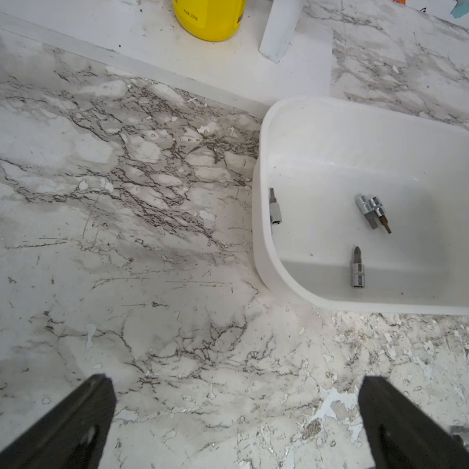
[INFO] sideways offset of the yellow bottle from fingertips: 0.9 inches left
